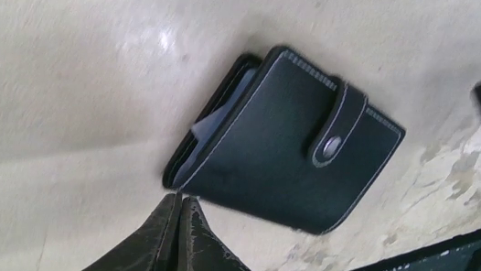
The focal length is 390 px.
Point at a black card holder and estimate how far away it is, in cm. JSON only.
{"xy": [289, 145], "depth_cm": 17.5}
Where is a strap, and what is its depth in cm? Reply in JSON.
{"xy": [346, 114], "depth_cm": 17.1}
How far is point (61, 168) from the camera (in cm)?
16.3
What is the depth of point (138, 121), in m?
0.16
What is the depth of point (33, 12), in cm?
12.8
